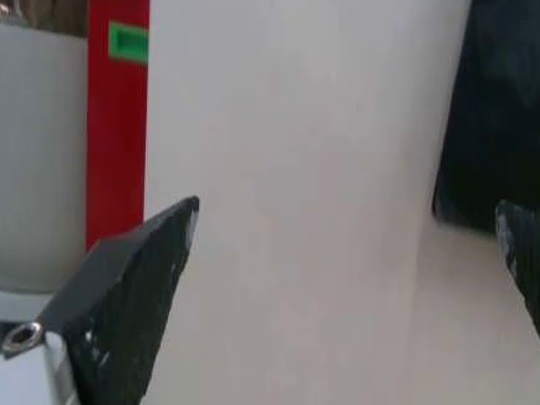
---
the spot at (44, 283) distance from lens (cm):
88
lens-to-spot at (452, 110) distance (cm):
45
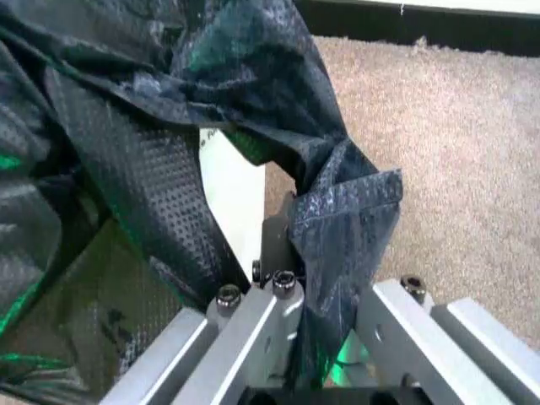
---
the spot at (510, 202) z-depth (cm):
34
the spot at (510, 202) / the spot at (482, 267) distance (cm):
9
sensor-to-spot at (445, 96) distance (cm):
42
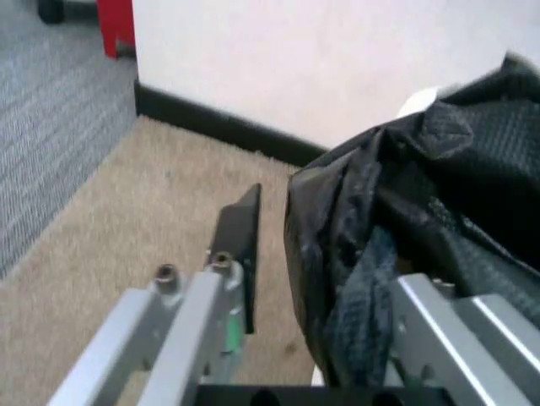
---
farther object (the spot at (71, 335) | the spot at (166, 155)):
spot at (166, 155)
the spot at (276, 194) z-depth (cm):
52
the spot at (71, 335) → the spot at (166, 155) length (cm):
28
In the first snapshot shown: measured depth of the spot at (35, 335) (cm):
8
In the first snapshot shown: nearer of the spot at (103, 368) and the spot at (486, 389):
spot at (103, 368)
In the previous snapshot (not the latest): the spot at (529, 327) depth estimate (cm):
27
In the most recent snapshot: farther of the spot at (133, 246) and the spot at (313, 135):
spot at (313, 135)
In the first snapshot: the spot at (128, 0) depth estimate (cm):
69
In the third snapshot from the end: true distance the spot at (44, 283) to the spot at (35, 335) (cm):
91
